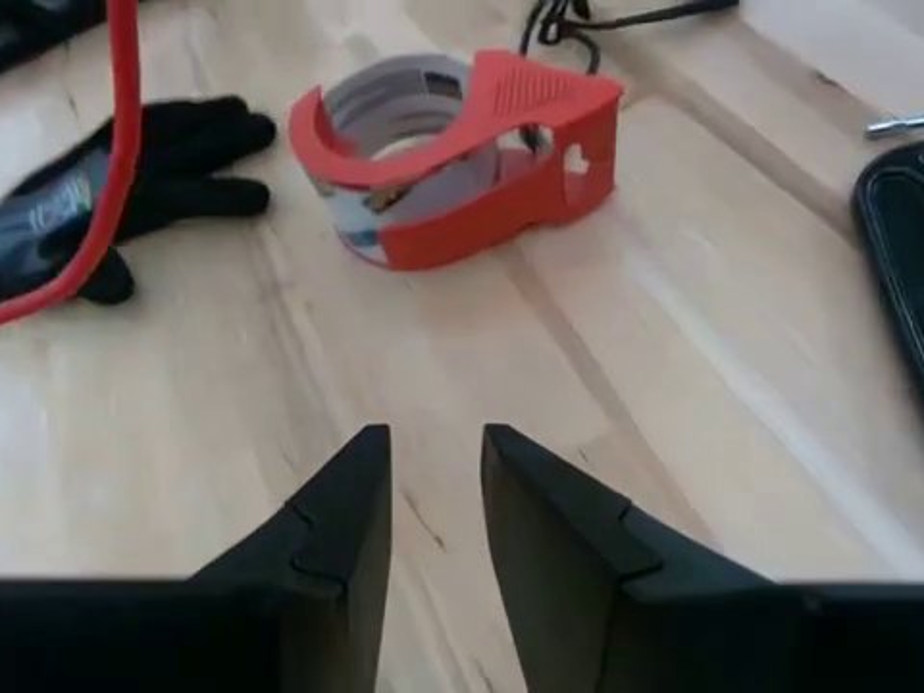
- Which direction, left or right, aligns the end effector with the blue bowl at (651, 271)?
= Blue bowl not visible
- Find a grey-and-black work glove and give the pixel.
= (58, 201)
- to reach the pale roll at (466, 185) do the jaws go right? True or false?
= True
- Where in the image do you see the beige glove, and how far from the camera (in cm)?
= Can't see any beige glove
